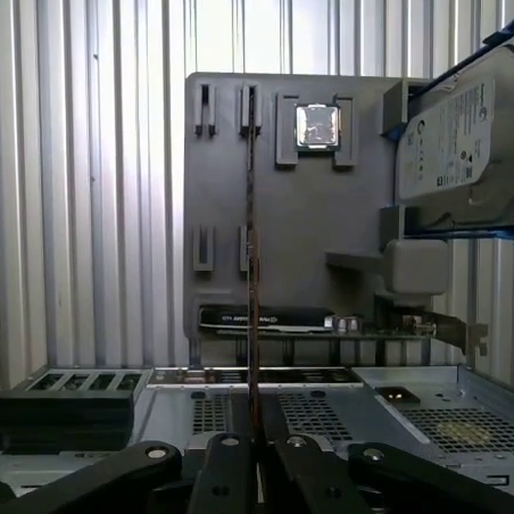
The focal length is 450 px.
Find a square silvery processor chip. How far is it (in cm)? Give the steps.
Position in the image: (317, 125)
Opposite edges: (317, 104), (317, 150)
Size in pixels = 150 - 104 = 46 px
Physical size ~ 3.6 cm
Distance = focal length * physical size / size in pixels = 450 * 3.6 / 46 = 35.2 cm
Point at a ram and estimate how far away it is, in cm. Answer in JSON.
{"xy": [251, 185], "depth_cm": 35.2}
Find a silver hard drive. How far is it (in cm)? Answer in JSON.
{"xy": [459, 141], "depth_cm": 27.3}
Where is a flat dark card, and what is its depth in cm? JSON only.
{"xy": [300, 320], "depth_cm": 29.7}
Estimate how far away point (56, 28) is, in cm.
35.6
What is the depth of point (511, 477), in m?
0.210
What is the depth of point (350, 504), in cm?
8.6
